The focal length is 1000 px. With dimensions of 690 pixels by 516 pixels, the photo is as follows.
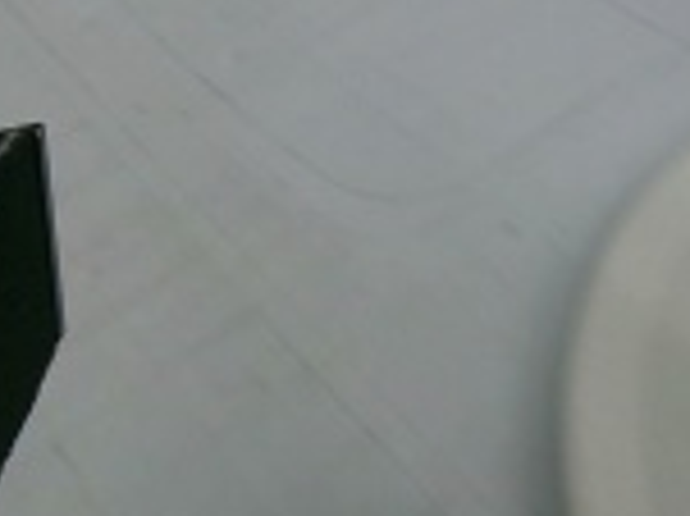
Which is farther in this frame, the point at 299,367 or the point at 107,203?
the point at 107,203

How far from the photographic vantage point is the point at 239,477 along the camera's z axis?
0.191 meters

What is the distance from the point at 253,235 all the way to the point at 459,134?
2.22 inches

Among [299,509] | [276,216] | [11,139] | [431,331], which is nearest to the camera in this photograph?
[11,139]

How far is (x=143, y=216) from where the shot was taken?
23.4 cm

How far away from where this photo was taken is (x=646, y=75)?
250 mm

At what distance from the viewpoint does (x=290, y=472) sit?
0.625ft

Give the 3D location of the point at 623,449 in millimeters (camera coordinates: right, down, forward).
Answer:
(47, 32, 174)

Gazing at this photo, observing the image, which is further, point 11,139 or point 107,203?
point 107,203

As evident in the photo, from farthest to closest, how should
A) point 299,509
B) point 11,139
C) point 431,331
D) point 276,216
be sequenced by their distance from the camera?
point 276,216 → point 431,331 → point 299,509 → point 11,139

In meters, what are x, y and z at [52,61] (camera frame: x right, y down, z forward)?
(-0.083, -0.055, 0.273)

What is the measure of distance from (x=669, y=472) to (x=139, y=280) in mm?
116

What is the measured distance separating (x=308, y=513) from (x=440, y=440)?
2.8 centimetres

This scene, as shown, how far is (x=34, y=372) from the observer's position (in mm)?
97

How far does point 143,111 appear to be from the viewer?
10.11 inches

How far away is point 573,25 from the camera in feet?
0.867

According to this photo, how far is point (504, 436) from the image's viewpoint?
192 millimetres

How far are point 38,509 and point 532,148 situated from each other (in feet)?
0.438

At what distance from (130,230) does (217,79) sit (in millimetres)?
54

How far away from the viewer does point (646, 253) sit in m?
0.199

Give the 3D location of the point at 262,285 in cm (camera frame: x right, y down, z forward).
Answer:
(-1.8, 0.5, 21.8)

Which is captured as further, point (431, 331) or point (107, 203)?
point (107, 203)
